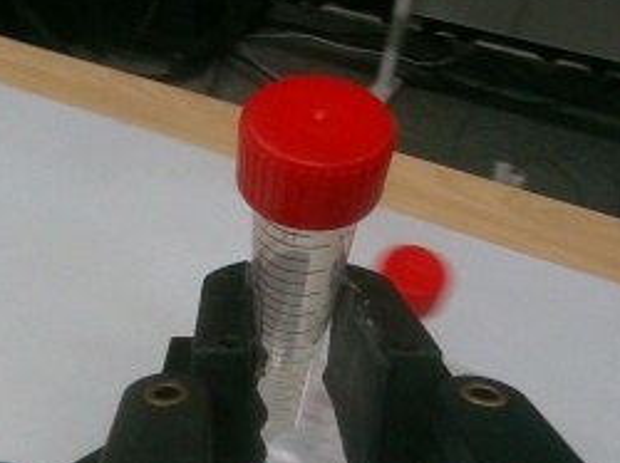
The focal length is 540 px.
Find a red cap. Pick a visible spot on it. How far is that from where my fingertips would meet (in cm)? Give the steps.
Where the fingertips would meet: at (282, 313), depth: about 11.2 cm
Red cap: at (318, 137), depth: about 5.6 cm
Forward = object depth - fingertip depth = 5.6 - 11.2 = -5.6 cm
Right of the fingertips: about -0.1 cm
Down from the fingertips: about -2.2 cm
Straight-line distance = sqrt(forward^2 + right^2 + down^2) = sqrt((-5.6)^2 + (-0.1)^2 + (-2.2)^2) = 6.0 cm
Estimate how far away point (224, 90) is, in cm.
163.4
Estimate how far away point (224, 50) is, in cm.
169.3
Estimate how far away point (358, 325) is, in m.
0.08
